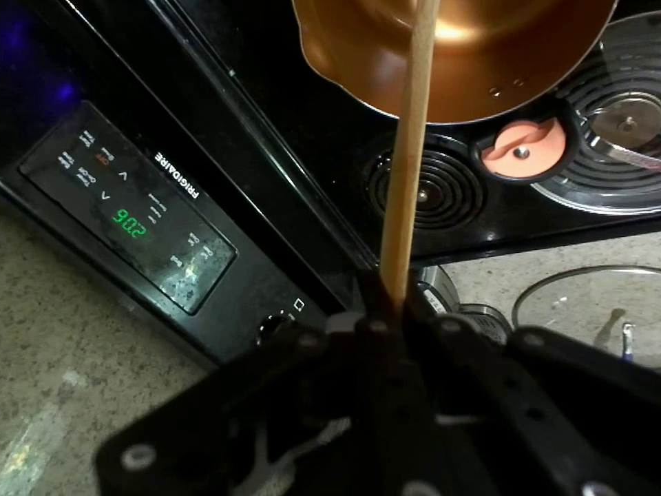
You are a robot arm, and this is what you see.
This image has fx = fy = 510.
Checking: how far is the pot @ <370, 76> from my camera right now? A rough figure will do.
47 centimetres
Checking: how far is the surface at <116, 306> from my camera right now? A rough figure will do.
60 centimetres
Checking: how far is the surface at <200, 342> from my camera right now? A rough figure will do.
57 centimetres
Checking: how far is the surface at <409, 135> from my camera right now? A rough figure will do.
16 centimetres
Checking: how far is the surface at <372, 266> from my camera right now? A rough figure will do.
84 centimetres
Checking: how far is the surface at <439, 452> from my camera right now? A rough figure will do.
8 centimetres
